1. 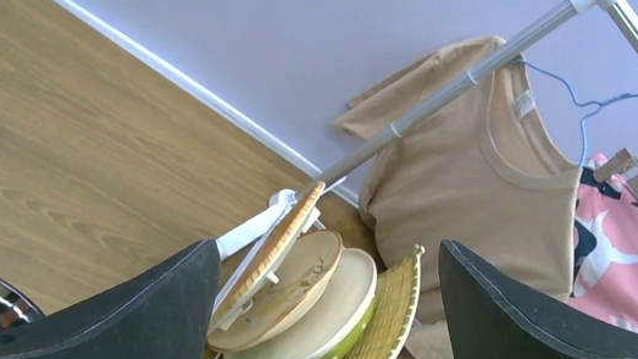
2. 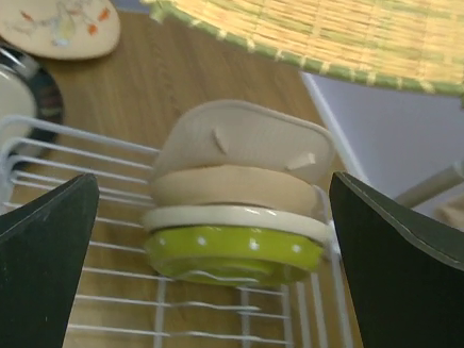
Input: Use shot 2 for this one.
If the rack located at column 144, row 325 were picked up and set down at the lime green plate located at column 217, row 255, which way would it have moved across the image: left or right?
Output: right
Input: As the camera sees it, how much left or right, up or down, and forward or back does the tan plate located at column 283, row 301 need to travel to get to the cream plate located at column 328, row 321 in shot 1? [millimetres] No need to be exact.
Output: right by 51, down by 16, back by 22
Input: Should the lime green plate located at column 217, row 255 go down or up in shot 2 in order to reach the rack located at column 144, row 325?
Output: down
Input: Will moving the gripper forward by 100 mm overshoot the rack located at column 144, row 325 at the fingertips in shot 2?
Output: yes
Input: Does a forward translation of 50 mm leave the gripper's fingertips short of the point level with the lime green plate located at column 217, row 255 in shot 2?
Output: yes
